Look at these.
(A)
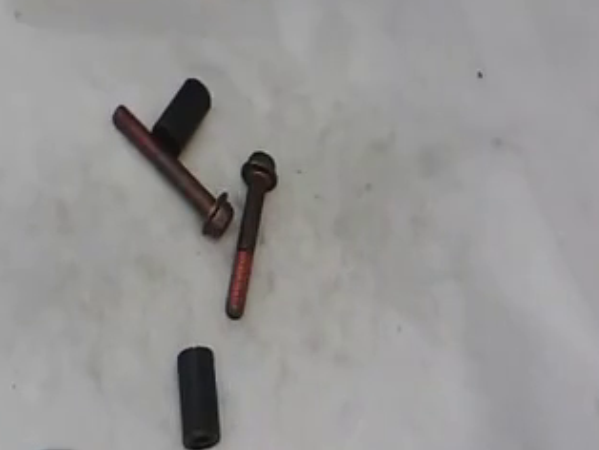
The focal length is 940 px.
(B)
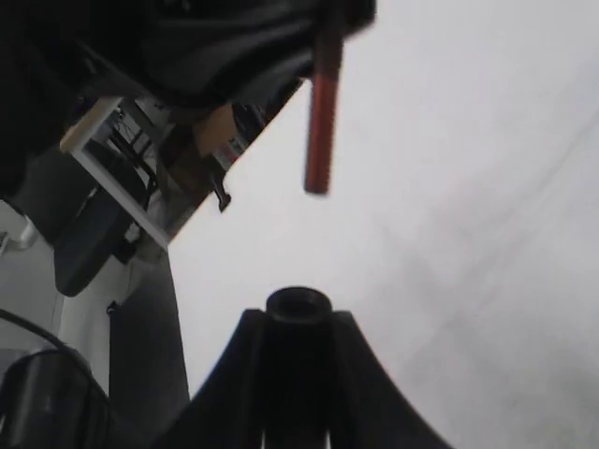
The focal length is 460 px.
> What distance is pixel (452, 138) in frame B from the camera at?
386mm.
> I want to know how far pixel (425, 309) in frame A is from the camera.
454mm.
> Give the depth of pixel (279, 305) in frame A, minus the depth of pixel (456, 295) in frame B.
113mm.
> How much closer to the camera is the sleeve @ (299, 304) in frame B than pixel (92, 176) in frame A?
306mm.
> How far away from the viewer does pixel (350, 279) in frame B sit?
376mm.
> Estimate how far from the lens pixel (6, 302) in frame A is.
379mm.
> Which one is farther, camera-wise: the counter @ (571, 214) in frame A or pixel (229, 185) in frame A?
The counter @ (571, 214) in frame A.
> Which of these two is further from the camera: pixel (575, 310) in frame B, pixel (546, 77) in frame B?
Pixel (546, 77) in frame B.
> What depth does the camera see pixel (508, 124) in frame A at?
528mm.
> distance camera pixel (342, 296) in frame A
440mm.
